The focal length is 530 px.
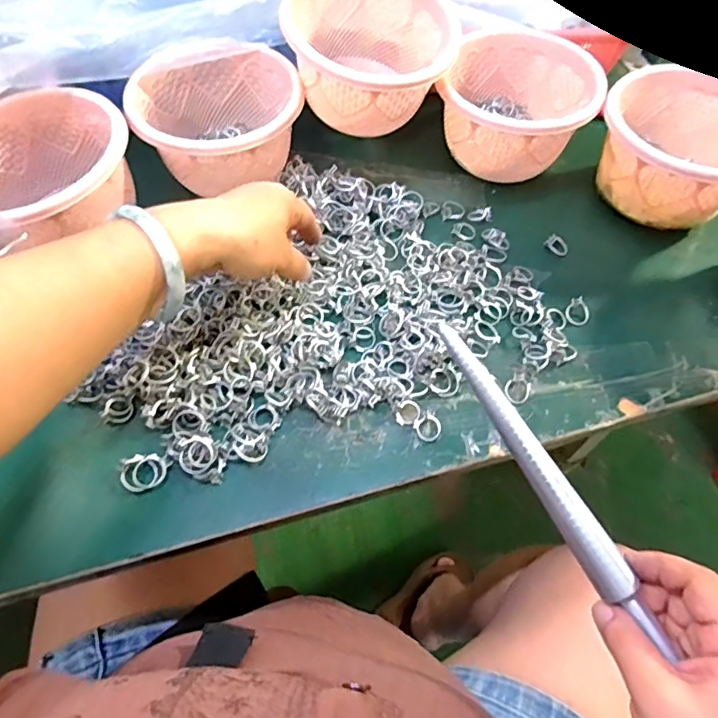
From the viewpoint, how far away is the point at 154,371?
1.280 feet

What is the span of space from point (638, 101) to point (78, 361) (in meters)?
0.52

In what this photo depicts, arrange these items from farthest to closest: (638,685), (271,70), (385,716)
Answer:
(271,70), (638,685), (385,716)

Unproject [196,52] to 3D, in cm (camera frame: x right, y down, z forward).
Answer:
(-14.5, -27.2, 47.0)

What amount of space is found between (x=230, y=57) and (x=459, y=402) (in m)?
0.38

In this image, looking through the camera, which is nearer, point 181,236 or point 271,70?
point 181,236

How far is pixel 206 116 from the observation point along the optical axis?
0.54m

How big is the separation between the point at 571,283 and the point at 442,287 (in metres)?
0.11

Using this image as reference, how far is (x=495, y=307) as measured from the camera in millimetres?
438

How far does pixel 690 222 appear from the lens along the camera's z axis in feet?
1.53

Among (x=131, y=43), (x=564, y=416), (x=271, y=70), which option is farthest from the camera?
(x=271, y=70)

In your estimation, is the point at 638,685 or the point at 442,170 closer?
the point at 638,685

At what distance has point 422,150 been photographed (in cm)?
55.1

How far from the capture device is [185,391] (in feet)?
1.26

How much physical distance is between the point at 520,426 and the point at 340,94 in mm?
309

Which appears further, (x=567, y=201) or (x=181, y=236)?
(x=567, y=201)

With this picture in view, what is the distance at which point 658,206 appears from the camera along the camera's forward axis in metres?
0.46

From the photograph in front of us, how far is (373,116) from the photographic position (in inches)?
18.41

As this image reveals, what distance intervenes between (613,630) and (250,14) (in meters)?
0.56

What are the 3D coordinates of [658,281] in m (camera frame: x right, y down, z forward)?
(0.262, -0.068, 0.463)

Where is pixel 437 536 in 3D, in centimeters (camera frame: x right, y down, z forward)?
(15.7, 35.6, 105.8)

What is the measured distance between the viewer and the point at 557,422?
39.2 centimetres

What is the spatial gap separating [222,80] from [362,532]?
83.9 centimetres
